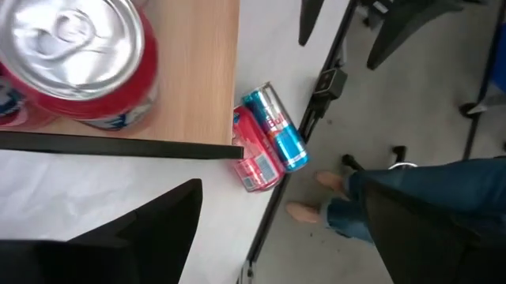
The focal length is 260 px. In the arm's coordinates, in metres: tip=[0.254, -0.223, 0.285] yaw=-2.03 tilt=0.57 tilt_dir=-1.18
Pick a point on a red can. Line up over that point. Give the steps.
Red can: at (79, 54)
Where the gripper would land: (186, 169)
Gap right in the image ~ -0.078 m
Gap up in the image ~ 0.055 m
Image right, in the arm's axes = (cos(yaw), sin(yaw)) = (cos(-2.03), sin(-2.03)) = (-0.443, -0.896)
Image up, in the arm's axes = (-sin(yaw), cos(yaw)) = (0.896, -0.443)
Move = gap right * image right + gap up * image up = -0.078 * (-0.443, -0.896) + 0.055 * (0.896, -0.443) = (0.084, 0.046) m
Target = tip + move = (0.254, -0.223) + (0.084, 0.046) = (0.338, -0.177) m
Length of the move = sqrt(0.084**2 + 0.046**2) = 0.096 m
Lined up to begin with (within 0.02 m)? 0.096 >= 0.02, so no
